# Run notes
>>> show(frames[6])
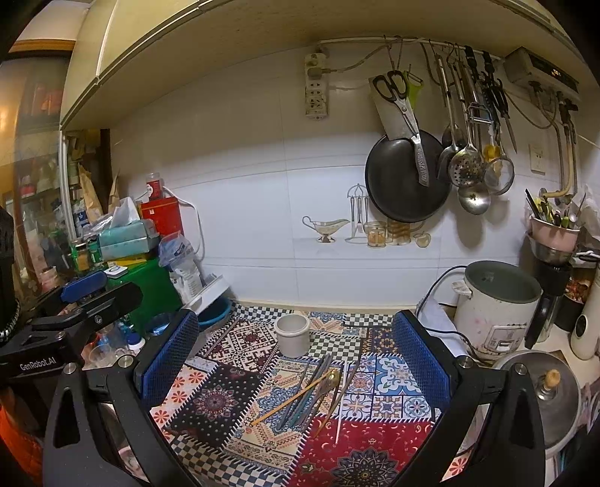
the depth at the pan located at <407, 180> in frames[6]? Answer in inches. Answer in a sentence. It's roughly 18.8 inches from the lens.
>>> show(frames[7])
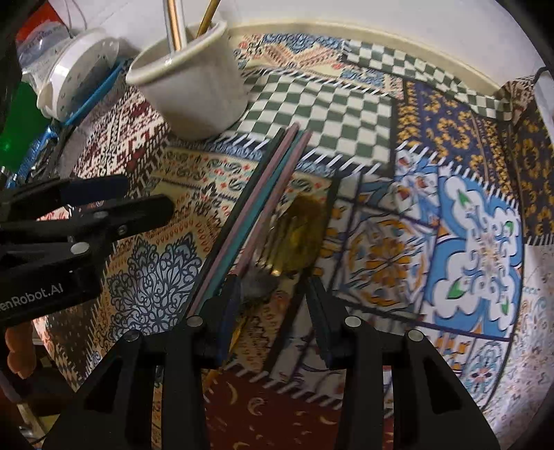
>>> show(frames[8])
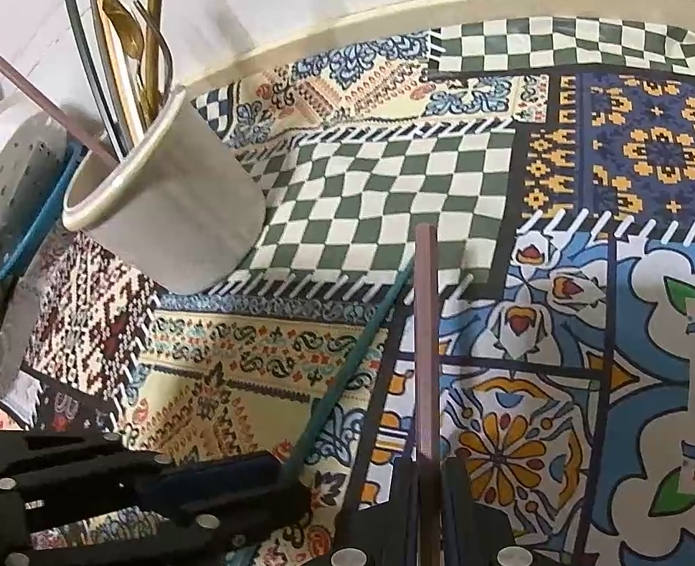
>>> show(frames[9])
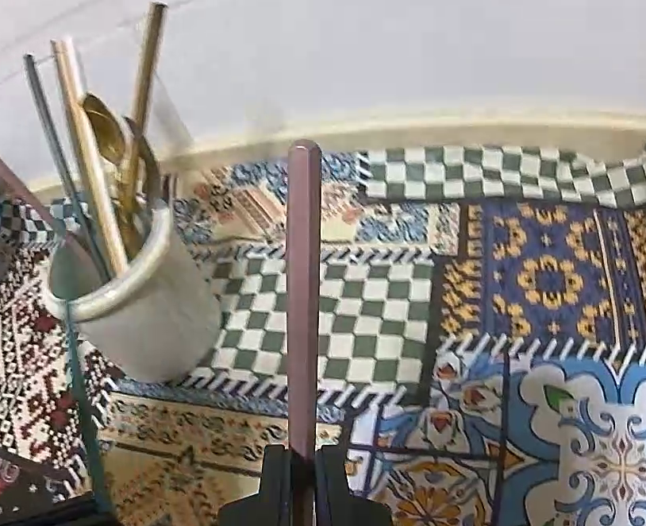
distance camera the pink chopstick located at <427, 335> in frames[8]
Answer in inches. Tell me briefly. Approximately 5.4 inches.
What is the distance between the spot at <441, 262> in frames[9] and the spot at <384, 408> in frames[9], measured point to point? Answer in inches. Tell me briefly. Close to 4.2 inches.
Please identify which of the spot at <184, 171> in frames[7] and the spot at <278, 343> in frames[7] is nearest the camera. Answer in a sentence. I'd say the spot at <278, 343> in frames[7].
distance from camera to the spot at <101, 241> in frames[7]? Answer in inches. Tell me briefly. About 2.7 inches from the camera.
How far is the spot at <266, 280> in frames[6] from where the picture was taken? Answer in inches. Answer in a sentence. The spot at <266, 280> in frames[6] sits about 30.0 inches away.
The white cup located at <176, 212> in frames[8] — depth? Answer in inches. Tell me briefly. Estimated at 8.1 inches.
